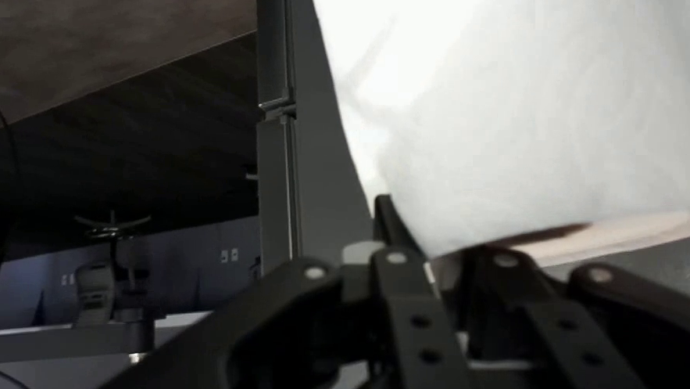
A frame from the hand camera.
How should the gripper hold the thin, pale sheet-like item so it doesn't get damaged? Grip it gently near an edge and avoid pulling hard.
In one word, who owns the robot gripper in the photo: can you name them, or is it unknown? Unknown
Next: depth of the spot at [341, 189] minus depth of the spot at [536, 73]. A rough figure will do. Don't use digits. Sixty-one centimetres
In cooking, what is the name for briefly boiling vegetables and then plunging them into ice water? Blanching
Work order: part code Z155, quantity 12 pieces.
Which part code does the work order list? Z155
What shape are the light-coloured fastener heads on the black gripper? Round
